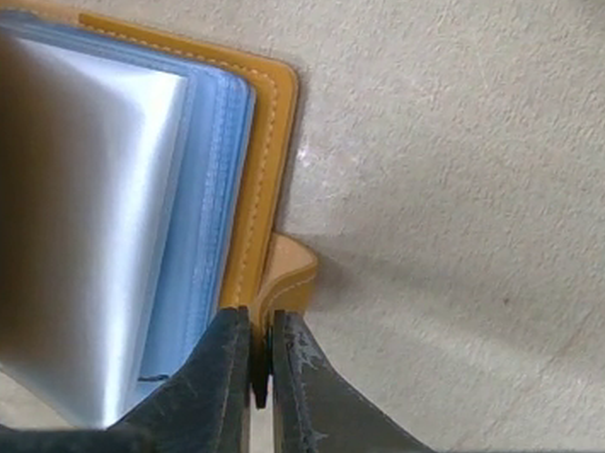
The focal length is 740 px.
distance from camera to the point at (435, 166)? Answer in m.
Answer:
about 0.162 m
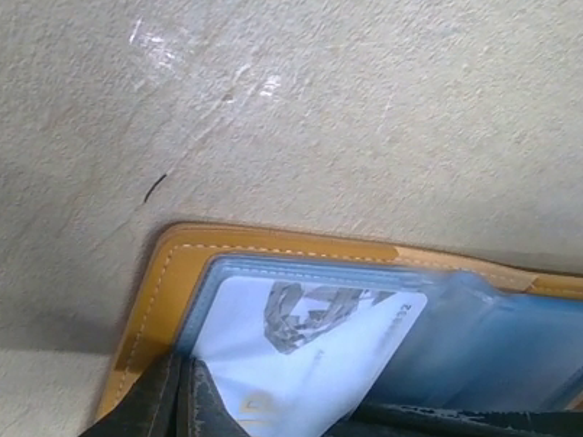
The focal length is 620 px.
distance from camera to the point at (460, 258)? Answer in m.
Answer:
about 0.161 m
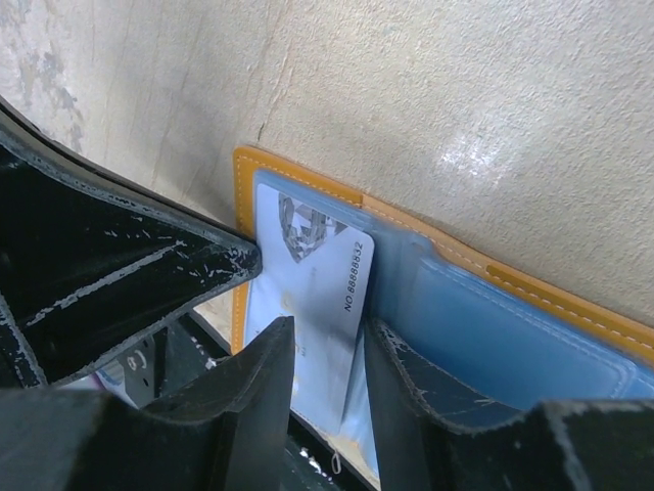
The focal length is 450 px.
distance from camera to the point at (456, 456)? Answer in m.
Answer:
about 0.047 m
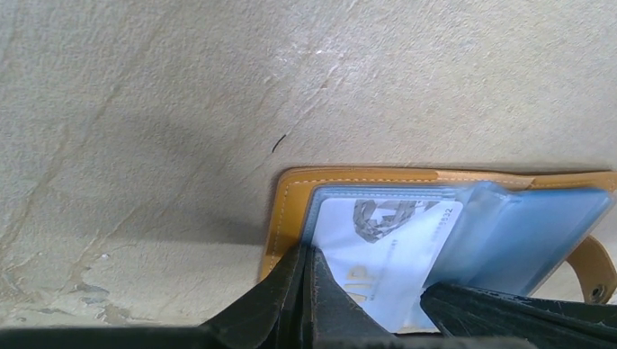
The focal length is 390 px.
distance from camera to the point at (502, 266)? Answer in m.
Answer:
about 0.181 m
